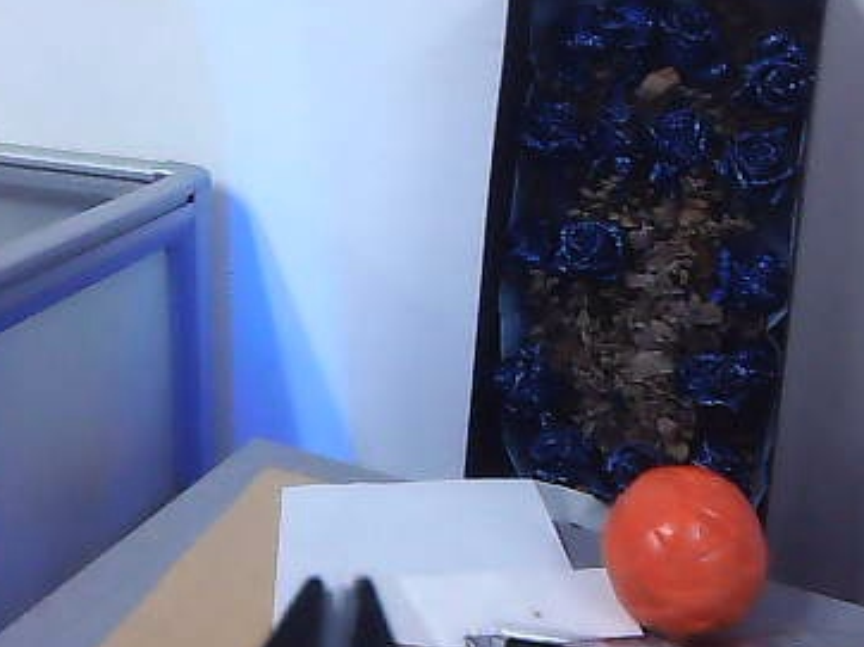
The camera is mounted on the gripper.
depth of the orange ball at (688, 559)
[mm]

~492mm

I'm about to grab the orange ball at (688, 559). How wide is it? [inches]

~2.9in

